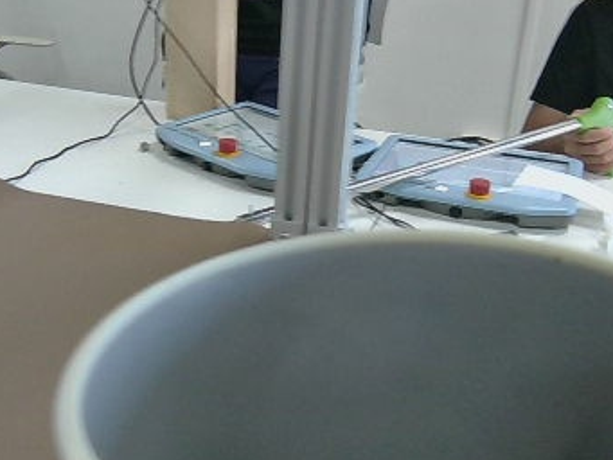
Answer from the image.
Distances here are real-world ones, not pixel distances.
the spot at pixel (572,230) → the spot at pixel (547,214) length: 0.04m
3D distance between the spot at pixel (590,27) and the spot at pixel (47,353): 1.24m
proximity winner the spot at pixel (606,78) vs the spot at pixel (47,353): the spot at pixel (47,353)
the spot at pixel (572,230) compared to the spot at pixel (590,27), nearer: the spot at pixel (572,230)
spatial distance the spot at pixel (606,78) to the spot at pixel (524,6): 1.02m
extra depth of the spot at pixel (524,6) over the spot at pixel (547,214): 1.36m
